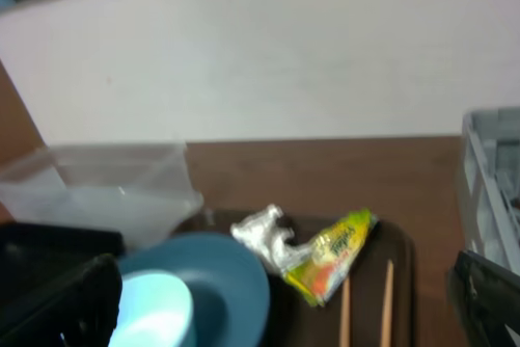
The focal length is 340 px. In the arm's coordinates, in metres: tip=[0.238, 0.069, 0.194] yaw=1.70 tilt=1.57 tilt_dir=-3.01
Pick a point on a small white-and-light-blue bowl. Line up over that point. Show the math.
Small white-and-light-blue bowl: pixel (154, 325)
Where the gripper would land: below the image
Offset right in the image ≈ -0.166 m
Offset up in the image ≈ 0.154 m
Image right, in the arm's axes = (cos(yaw), sin(yaw)) = (cos(1.70), sin(1.70)) = (-0.129, 0.992)
Image up, in the arm's axes = (-sin(yaw), cos(yaw)) = (-0.992, -0.129)
Move = offset right × image right + offset up × image up = -0.166 × (-0.129, 0.992) + 0.154 × (-0.992, -0.129) = (-0.131, -0.185) m
New position = tip + move = (0.238, 0.069) + (-0.131, -0.185) = (0.107, -0.116) m
Distance to move = √((-0.131)² + (-0.185)²) = 0.227 m
Lined up already (within 0.02 m)? 0.227 ≥ 0.02, so no
